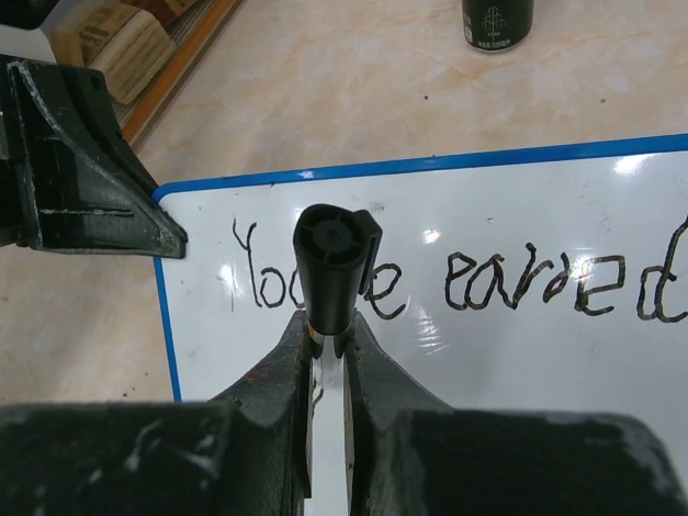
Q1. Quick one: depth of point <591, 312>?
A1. 16 centimetres

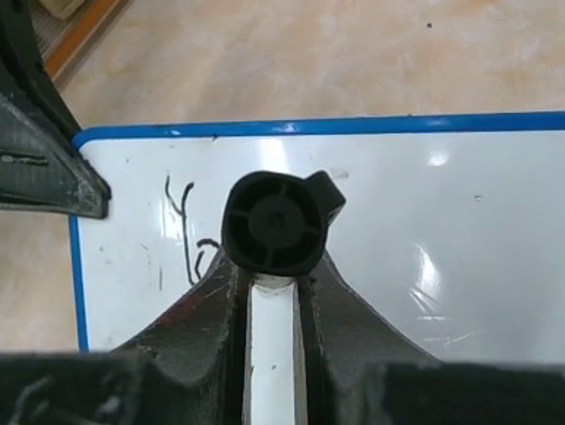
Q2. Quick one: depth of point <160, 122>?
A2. 46 centimetres

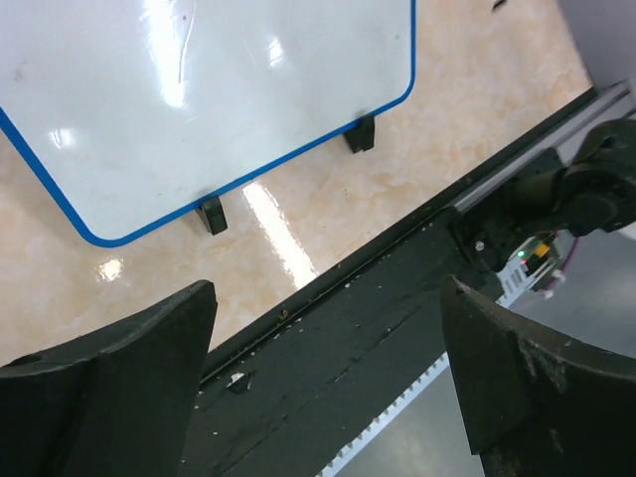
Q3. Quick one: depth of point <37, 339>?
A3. 25 centimetres

